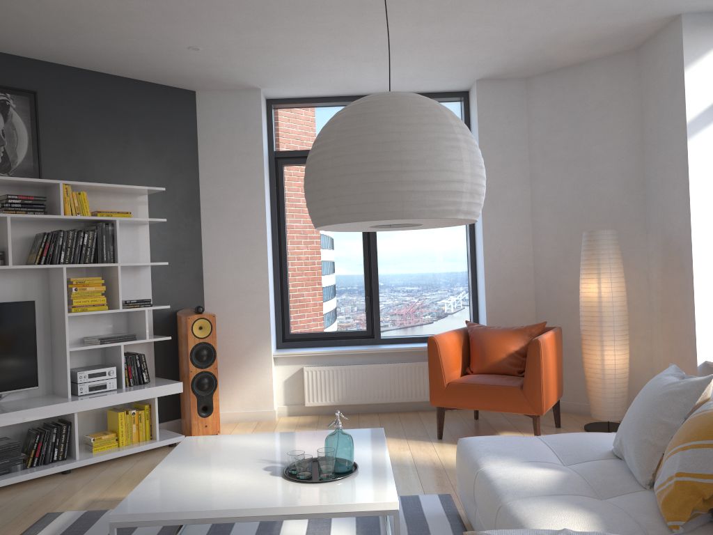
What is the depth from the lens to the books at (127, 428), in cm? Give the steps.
Opposite edges: (123, 407), (131, 444)
Actual span across the line of sight ~ 28.9 cm
Span in pixels = sqrt((131 - 123)**2 + (444 - 407)**2) = 38 px
Focal length ~ 620 px
Depth = focal length * actual span / span in pixels = 620 * 28.9 / 38 = 471.5 cm
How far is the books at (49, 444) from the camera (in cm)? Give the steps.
Opposite edges: (48, 423), (48, 464)
Actual span across the line of sight ~ 28.2 cm
Span in pixels = 464 - 423 = 41 px
Depth = focal length * actual span / span in pixels = 620 * 28.2 / 41 = 426.4 cm
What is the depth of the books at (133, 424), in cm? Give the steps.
Opposite edges: (129, 407), (134, 443)
Actual span across the line of sight ~ 28.0 cm
Span in pixels = sqrt((134 - 129)**2 + (443 - 407)**2) = 36 px
Depth = focal length * actual span / span in pixels = 620 * 28.0 / 36 = 482.2 cm
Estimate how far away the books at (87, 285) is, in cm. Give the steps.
Opposite edges: (67, 285), (102, 284)
Actual span across the line of sight ~ 26.4 cm
Span in pixels = sqrt((102 - 67)**2 + (285 - 284)**2) = 35 px
Depth = focal length * actual span / span in pixels = 620 * 26.4 / 35 = 467.7 cm
